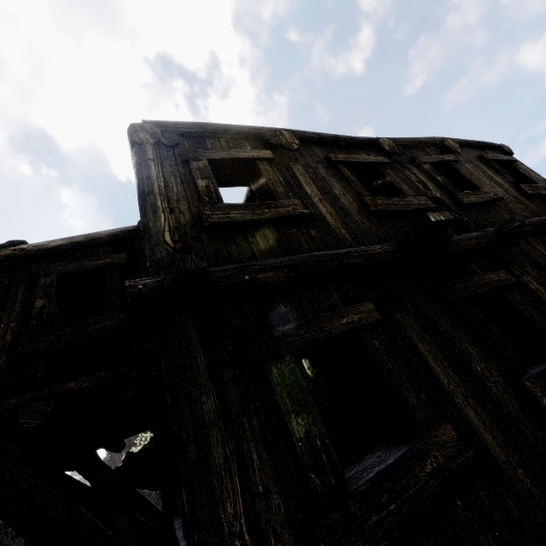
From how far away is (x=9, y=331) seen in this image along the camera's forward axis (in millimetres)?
3830

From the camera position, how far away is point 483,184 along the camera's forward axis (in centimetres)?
561

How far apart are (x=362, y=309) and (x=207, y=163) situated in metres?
2.62

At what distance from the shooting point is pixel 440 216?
2.97m

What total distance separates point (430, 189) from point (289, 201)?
2.92 metres

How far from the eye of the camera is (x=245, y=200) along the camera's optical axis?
5.45 m

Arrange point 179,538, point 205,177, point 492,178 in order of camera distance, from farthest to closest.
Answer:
point 492,178
point 205,177
point 179,538

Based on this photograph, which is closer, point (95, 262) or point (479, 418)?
point (479, 418)

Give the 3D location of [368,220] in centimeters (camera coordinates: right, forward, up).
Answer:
(131, 377, 72)

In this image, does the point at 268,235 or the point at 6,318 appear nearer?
the point at 268,235

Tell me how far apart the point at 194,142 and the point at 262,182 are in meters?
1.14

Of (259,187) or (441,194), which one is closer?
(259,187)

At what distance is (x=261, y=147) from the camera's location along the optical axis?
14.0ft

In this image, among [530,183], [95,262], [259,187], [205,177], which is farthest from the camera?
[530,183]

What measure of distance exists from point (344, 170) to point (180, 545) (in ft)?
15.8

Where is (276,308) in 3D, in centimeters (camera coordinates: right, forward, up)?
(3, 246, -32)

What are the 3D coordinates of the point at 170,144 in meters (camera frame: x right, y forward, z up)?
(-1.37, 3.63, 1.71)

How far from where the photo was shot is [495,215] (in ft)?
16.0

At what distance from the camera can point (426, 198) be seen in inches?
176

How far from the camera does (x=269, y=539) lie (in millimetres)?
1502

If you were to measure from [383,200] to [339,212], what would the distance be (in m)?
0.87

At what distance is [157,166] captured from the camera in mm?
3246

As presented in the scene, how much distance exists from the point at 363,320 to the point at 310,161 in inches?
115
